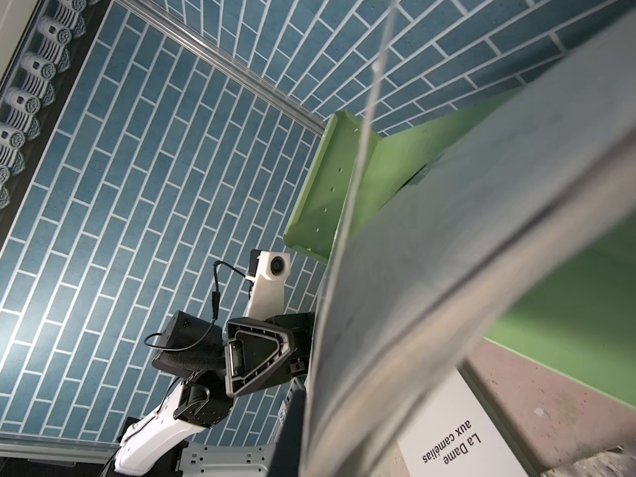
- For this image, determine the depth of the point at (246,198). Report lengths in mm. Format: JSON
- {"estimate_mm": 793}
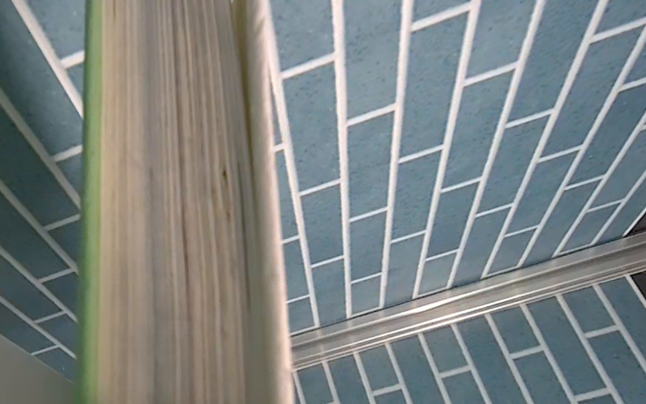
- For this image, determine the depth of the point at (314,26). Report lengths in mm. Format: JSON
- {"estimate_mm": 357}
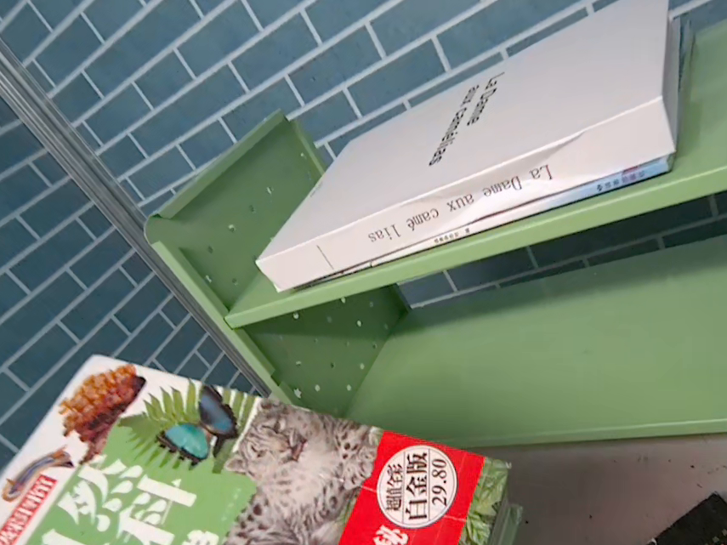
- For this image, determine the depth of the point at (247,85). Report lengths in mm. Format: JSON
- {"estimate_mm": 782}
